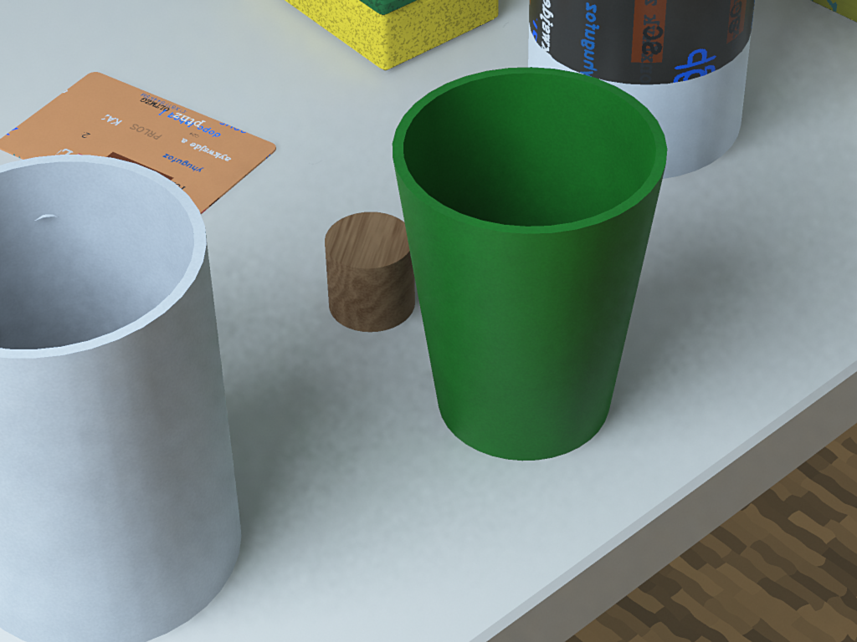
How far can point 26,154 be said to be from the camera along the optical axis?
0.698 m

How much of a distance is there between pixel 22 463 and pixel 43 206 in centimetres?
7.6

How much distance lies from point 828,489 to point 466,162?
0.892 meters

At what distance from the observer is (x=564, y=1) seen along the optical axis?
0.648m

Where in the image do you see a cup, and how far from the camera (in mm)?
[520,287], 528 mm

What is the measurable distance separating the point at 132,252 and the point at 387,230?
112 millimetres

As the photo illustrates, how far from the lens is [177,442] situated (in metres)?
0.501

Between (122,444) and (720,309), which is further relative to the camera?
(720,309)

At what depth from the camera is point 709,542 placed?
54.10 inches

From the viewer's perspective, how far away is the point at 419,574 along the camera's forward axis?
55.3 cm

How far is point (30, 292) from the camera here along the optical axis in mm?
543

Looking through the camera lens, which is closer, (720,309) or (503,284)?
(503,284)

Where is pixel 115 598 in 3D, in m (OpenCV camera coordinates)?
(-0.082, 0.073, 0.522)

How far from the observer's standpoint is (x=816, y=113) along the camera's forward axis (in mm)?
709

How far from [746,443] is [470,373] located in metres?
0.089

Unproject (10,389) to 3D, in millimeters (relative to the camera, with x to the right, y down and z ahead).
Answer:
(-98, 16, 469)

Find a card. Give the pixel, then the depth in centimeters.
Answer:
(141,136), 70.4 centimeters

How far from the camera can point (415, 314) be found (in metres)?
0.633

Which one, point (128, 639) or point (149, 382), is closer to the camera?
point (149, 382)
